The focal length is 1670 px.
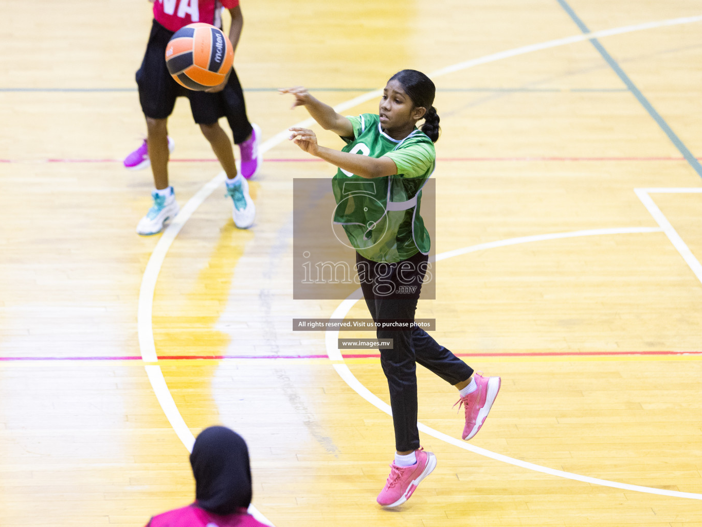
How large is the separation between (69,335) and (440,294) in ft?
7.86

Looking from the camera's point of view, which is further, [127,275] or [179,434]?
[127,275]

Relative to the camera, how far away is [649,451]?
27.2 ft

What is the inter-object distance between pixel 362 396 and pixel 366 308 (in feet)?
5.12

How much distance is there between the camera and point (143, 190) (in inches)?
502

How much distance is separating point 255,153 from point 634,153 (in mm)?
3195

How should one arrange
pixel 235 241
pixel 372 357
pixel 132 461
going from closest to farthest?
pixel 132 461 → pixel 372 357 → pixel 235 241

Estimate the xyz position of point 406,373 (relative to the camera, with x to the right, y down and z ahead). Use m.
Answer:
(0.24, 0.48, 7.27)

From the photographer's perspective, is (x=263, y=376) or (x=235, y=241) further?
(x=235, y=241)

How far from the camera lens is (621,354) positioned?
9.64m

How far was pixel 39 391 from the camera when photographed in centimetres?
887

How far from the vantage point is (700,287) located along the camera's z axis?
10.8m

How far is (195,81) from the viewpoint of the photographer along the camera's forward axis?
31.2 feet

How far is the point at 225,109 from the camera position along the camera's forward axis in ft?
38.8

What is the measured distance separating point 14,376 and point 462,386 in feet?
8.31

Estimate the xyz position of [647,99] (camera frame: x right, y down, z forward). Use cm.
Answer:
(278, -154, 1567)

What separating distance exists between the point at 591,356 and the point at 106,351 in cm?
277

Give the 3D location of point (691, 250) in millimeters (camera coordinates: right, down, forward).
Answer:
(2341, -87, 11451)

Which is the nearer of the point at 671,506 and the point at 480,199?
the point at 671,506

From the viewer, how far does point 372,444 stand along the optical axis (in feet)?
27.4

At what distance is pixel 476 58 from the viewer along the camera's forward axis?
1737cm

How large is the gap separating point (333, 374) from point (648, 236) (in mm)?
3372

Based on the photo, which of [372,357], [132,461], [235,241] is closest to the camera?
[132,461]
